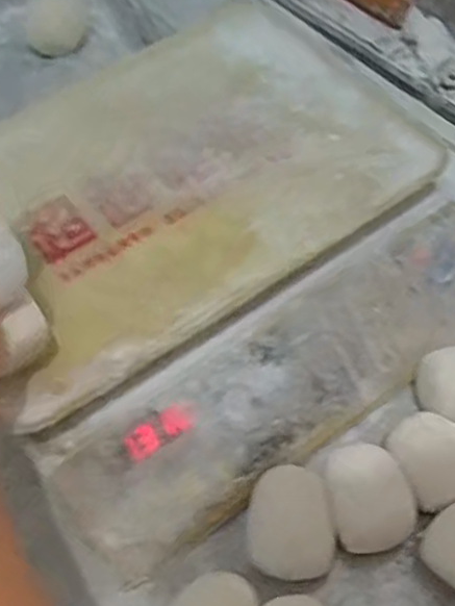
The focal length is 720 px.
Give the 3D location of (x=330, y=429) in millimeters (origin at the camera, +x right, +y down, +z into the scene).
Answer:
(69, 84, 474)

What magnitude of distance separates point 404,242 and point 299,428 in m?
0.145

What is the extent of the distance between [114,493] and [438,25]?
0.519 meters

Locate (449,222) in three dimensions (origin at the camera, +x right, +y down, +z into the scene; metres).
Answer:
(0.154, -0.056, 0.499)

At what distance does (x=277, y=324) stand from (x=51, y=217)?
16.5cm

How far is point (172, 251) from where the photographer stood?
1.531ft

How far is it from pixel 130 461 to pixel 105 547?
2.07 inches

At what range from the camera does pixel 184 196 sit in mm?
492

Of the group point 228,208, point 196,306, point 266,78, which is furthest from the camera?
point 266,78

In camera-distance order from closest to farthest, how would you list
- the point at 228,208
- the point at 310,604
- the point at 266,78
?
the point at 310,604, the point at 228,208, the point at 266,78

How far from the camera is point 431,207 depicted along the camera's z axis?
1.625ft

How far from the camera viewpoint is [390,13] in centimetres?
73.0

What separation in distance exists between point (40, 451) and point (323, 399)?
0.178 meters

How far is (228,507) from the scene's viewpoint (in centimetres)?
45.1

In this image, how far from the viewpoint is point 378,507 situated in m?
0.421

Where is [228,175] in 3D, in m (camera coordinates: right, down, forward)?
(0.001, -0.086, 0.502)

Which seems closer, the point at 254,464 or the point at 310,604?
the point at 310,604

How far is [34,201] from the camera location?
501 millimetres

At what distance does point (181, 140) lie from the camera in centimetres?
52.6

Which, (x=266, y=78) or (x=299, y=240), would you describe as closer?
(x=299, y=240)

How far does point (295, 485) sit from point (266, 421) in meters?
0.045

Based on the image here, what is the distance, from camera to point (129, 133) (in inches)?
20.92

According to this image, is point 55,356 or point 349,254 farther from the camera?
point 349,254
